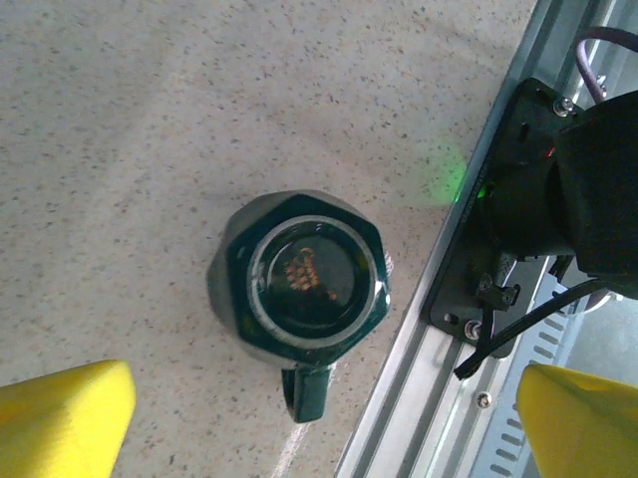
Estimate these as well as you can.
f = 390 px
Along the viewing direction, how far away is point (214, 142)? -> Estimated at 24.2 cm.
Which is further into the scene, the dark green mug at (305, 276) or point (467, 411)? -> Point (467, 411) is the farther one.
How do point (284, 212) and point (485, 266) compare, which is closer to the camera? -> Point (284, 212) is closest.
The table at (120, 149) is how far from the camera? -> Roughly 23.0 cm.
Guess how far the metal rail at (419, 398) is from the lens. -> Roughly 26.0 cm from the viewpoint.
